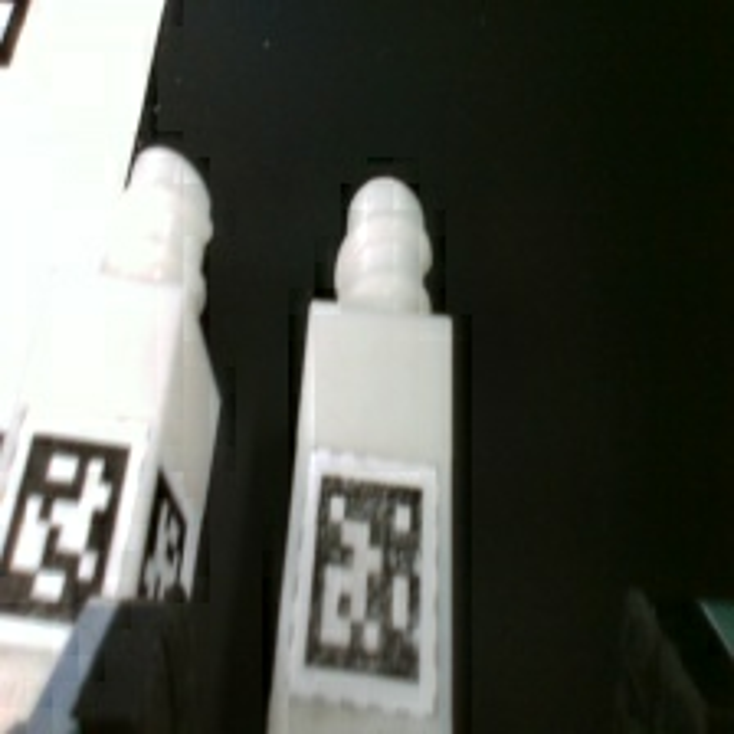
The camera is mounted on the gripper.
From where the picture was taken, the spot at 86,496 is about 9.3cm away.
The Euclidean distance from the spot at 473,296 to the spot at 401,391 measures 5.1cm.
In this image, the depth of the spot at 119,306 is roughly 10.5cm.
